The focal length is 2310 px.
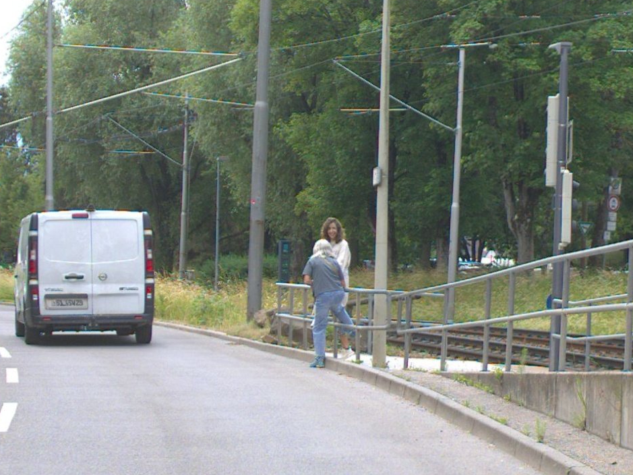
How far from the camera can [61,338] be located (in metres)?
33.1

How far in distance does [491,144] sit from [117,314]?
45530mm

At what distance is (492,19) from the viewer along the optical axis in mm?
67402

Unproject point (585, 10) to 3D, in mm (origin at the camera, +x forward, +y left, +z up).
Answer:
(67965, -7916, 6617)

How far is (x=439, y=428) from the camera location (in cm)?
1906

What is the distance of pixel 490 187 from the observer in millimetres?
77778

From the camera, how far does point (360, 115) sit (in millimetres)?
79841

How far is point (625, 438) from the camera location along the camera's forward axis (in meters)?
15.5

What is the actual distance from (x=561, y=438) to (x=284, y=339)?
16.9 m

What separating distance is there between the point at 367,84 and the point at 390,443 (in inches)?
2441

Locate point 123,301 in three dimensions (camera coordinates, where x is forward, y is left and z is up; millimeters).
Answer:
(32658, 2728, -895)

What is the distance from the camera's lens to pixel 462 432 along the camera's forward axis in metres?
18.7

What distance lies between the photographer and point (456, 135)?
79081 mm

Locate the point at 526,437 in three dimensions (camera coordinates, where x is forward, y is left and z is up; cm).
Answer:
(1678, -153, -145)

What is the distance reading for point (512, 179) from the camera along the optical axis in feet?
262
